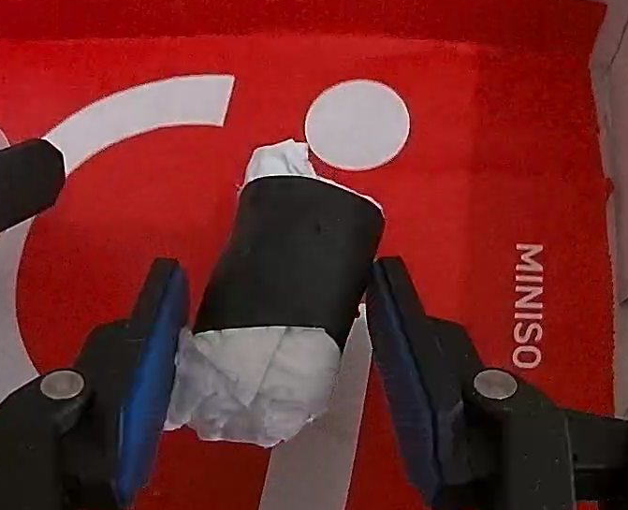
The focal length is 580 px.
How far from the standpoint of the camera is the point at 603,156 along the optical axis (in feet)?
0.480

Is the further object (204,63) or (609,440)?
(204,63)

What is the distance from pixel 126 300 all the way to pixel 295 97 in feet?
0.245

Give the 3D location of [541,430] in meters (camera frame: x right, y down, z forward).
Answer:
(0.031, 0.026, 0.074)

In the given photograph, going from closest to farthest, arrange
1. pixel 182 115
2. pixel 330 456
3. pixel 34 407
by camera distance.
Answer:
pixel 34 407 → pixel 330 456 → pixel 182 115

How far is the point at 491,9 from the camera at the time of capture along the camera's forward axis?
0.149m

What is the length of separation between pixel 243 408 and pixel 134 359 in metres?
0.025

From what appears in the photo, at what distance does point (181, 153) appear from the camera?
6.37 inches

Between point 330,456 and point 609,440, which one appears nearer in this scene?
point 609,440

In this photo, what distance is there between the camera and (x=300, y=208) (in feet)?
0.396

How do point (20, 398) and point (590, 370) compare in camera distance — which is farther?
point (590, 370)

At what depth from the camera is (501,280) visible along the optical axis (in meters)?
0.139

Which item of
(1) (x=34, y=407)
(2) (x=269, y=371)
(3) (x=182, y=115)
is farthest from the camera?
(3) (x=182, y=115)

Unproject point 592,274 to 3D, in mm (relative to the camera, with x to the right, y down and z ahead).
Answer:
(70, 8, 136)

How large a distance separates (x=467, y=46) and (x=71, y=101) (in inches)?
5.03

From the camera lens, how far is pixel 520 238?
142mm

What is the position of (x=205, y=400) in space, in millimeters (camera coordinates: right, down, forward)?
(-20, 28, 105)

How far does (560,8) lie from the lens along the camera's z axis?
14.3 centimetres

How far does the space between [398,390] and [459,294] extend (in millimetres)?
50

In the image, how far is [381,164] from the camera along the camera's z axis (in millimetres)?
153

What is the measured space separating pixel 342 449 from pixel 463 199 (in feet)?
0.228

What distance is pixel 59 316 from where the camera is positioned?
14.6 cm

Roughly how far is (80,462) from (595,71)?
0.540ft
